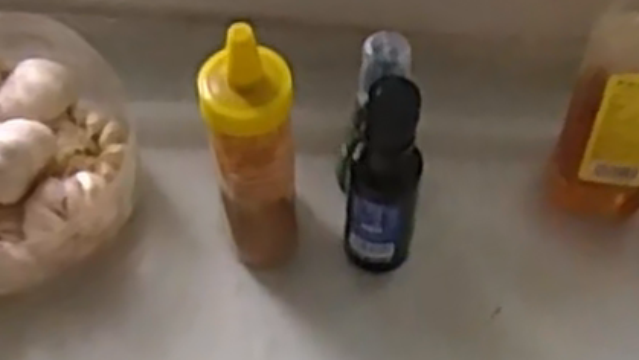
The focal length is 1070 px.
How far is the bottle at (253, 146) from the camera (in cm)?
62.8
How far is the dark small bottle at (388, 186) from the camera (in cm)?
64.0
